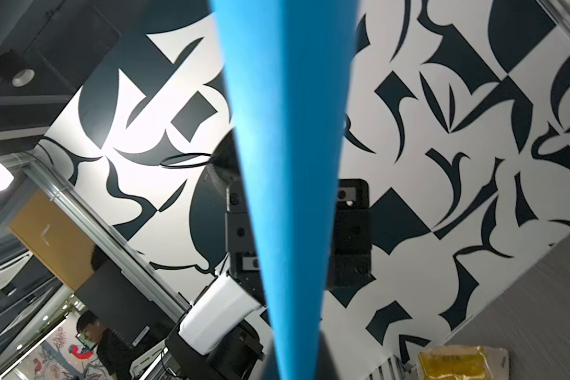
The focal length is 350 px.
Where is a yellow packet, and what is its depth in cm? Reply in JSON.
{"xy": [461, 371], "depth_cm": 62.7}
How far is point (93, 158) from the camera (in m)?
0.79
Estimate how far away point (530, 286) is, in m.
0.68
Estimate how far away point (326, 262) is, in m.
0.05
